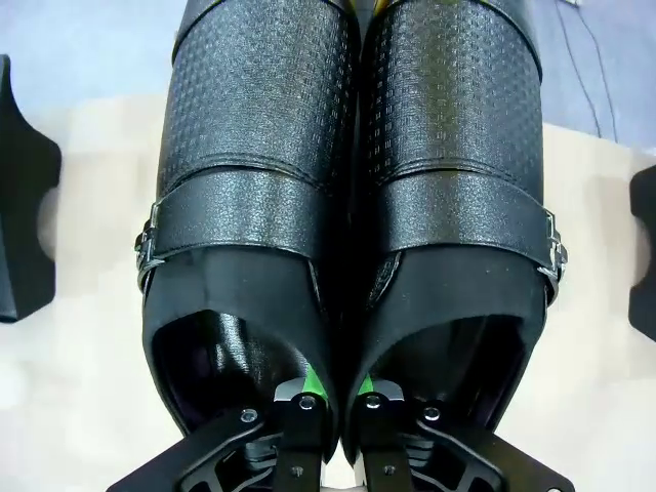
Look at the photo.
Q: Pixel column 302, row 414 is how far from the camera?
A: 0.09 metres.
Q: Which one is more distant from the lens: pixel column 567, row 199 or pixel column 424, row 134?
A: Pixel column 567, row 199.
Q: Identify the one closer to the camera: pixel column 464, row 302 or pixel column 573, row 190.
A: Pixel column 464, row 302.
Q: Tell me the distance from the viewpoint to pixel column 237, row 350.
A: 0.12 metres.
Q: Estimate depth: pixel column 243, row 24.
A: 0.10 metres.
